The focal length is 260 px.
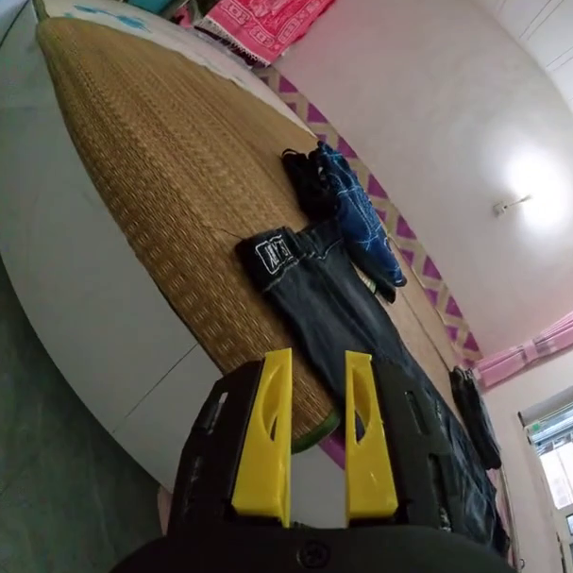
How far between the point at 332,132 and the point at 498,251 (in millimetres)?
1745

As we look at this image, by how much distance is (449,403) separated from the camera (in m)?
0.74

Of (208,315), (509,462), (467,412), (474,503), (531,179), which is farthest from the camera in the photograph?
(531,179)

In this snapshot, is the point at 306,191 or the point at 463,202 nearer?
the point at 306,191

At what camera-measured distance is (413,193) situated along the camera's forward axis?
2051 millimetres

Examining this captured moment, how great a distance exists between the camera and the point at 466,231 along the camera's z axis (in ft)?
6.32

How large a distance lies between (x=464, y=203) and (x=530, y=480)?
216.4 centimetres

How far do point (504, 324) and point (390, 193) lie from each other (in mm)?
1586

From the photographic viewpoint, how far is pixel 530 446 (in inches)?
43.21

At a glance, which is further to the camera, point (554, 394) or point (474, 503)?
point (554, 394)

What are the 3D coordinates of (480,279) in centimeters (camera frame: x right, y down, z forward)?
(167.6, -14.6, 196.9)

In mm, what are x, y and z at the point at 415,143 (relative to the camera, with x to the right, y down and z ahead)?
(993, -1233, 1921)

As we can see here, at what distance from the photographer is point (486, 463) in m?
0.68

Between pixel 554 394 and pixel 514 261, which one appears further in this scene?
pixel 514 261

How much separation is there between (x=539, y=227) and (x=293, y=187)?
230.4 cm

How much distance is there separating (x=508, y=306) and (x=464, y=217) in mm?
902

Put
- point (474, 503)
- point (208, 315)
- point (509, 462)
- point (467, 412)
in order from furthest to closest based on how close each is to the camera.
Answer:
point (509, 462) > point (467, 412) > point (474, 503) > point (208, 315)

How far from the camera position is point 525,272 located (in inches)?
68.42

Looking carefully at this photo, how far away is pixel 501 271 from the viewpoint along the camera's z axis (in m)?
1.85

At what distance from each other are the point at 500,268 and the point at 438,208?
2.491 feet

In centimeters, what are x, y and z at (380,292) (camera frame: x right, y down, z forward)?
(25.2, 0.9, 69.3)

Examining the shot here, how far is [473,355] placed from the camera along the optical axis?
2143 mm

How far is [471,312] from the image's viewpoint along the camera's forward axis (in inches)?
81.65
